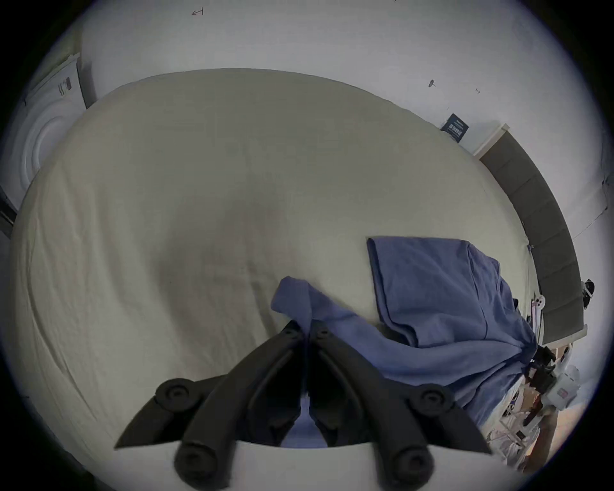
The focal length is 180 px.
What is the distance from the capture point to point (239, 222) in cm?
15.5

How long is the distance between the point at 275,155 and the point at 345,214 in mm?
113

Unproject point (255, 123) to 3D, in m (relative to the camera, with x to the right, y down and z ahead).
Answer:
(-0.078, -0.187, 0.228)

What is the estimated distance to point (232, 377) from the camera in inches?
2.11

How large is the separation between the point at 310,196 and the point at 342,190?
44mm

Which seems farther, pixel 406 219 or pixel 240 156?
pixel 406 219

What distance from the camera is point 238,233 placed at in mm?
151

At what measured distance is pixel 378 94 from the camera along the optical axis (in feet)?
1.828

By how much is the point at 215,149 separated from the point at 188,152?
3.5 centimetres

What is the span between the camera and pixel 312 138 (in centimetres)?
24.0

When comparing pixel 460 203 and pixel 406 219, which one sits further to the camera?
pixel 460 203

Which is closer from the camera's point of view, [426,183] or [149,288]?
[149,288]

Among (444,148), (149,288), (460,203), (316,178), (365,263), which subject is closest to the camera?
(149,288)

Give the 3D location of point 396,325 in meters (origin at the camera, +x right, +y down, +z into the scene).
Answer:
(0.095, 0.085, 0.166)

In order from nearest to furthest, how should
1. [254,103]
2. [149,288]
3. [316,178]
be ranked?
1. [149,288]
2. [316,178]
3. [254,103]

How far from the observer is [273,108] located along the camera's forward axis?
0.263 metres

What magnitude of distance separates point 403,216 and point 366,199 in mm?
60

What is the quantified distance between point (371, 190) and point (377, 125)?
251 mm

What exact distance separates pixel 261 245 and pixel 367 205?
0.440ft

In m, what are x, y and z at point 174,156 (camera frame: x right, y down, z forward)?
(-0.164, -0.111, 0.167)

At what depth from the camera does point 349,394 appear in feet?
0.164

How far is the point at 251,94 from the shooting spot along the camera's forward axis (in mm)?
281

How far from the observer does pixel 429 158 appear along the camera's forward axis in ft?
1.133
